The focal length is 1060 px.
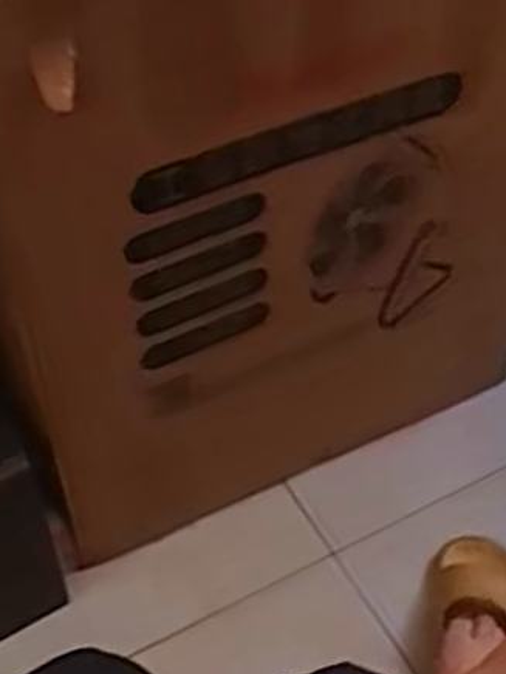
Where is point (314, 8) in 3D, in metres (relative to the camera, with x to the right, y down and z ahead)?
(0.049, -0.261, 0.835)

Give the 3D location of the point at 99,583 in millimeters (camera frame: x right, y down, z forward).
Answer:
(-169, 273, 1172)

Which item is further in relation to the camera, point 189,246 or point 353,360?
point 353,360

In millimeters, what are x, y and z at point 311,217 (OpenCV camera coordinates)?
(56, -114, 1001)

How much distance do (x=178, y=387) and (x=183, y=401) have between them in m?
0.022

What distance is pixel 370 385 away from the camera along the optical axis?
1200mm

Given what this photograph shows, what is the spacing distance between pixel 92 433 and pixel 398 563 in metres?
0.386

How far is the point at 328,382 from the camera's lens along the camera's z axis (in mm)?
1166

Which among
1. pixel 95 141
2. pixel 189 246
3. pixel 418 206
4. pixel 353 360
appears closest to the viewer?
pixel 95 141

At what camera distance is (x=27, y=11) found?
725 millimetres

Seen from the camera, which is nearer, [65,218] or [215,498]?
[65,218]

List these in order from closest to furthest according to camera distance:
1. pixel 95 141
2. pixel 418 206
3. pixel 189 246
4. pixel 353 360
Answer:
pixel 95 141 → pixel 189 246 → pixel 418 206 → pixel 353 360

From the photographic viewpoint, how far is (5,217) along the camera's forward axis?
854 mm

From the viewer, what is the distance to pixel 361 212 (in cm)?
102.7

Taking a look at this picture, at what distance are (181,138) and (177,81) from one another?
0.180 feet

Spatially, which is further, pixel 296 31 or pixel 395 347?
pixel 395 347

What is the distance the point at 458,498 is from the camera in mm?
1228

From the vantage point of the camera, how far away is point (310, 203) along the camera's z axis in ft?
3.246

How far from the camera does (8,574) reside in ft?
3.485

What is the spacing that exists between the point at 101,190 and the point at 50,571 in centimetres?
42.2

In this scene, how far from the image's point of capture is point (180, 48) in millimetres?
802

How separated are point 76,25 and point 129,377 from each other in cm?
37.8

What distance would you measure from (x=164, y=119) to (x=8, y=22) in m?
0.158
